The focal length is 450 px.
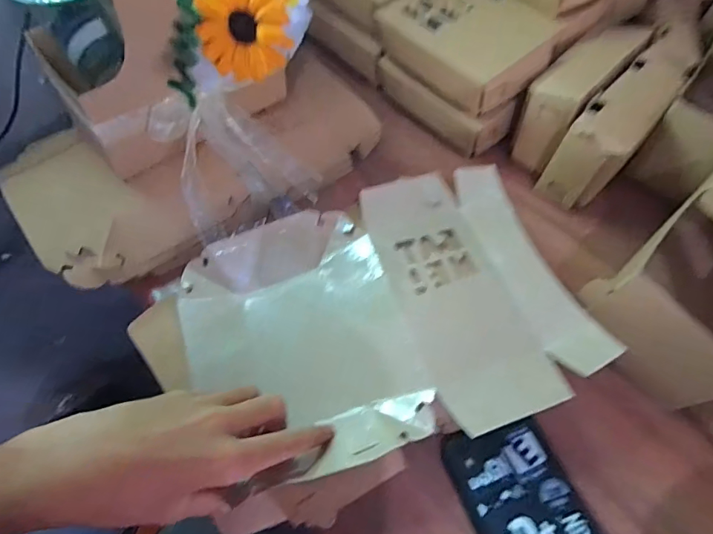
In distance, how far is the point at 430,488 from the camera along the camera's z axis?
1.042 feet

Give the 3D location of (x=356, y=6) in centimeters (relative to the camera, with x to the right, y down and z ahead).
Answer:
(0.0, -27.5, 46.6)

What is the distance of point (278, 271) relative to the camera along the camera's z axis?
38.2 centimetres

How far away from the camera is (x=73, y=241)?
0.377 meters

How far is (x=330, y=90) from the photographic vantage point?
1.568ft

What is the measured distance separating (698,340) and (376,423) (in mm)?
216

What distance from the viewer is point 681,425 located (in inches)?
13.33

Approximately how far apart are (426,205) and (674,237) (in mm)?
246

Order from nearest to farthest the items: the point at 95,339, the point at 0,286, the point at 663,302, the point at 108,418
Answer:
the point at 108,418 < the point at 663,302 < the point at 0,286 < the point at 95,339

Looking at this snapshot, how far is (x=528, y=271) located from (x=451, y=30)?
0.245 m

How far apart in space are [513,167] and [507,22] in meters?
0.139

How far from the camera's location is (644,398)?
1.139ft

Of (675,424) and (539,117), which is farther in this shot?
(539,117)

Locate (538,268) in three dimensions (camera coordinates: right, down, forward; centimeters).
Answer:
(14.8, 0.1, 36.7)

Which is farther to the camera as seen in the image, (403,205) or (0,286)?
(0,286)

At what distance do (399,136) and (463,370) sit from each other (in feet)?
0.906

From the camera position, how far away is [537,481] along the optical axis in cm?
31.5

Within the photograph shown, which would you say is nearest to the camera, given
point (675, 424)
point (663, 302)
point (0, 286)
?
point (663, 302)

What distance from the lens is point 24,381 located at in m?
0.686

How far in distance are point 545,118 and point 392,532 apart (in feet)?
1.200

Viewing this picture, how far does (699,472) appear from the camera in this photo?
0.325 m

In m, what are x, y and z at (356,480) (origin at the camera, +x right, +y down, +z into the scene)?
(0.000, 0.152, 0.322)

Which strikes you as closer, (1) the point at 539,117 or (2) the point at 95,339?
(1) the point at 539,117
